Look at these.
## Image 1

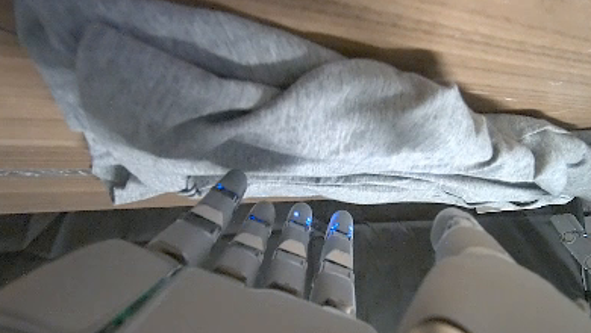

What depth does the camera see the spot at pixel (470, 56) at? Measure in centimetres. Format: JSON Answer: {"value_cm": 13.9}
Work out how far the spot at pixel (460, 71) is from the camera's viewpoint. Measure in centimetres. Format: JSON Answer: {"value_cm": 15.0}
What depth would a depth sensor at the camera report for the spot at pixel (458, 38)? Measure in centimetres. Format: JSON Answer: {"value_cm": 12.8}
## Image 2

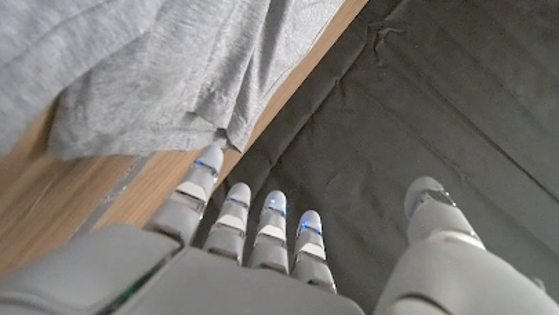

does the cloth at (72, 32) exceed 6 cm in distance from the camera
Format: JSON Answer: {"value": true}
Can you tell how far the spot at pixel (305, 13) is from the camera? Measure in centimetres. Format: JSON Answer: {"value_cm": 33.2}
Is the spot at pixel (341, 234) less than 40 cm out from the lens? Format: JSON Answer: {"value": false}
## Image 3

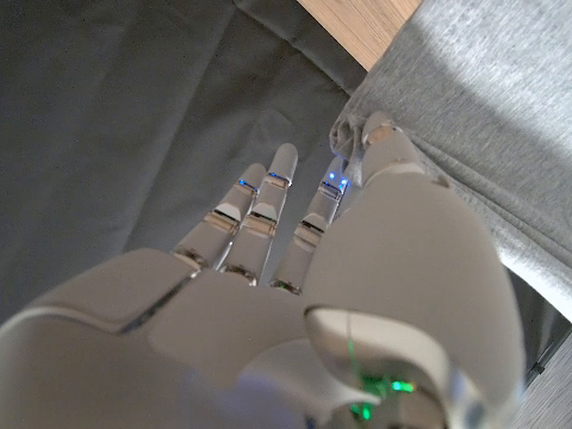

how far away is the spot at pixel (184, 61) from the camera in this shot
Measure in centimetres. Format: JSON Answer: {"value_cm": 39.9}
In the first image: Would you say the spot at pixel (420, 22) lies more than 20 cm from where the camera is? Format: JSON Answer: {"value": false}
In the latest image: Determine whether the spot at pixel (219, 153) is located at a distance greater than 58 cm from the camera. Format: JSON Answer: {"value": false}
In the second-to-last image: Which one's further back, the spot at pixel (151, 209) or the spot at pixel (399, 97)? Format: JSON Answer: {"value": "spot at pixel (399, 97)"}
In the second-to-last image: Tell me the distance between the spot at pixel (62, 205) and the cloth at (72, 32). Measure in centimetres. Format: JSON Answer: {"value_cm": 13.5}
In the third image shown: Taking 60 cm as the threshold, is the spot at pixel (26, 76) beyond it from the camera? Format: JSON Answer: {"value": false}
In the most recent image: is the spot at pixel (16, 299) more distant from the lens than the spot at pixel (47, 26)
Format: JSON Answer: {"value": true}
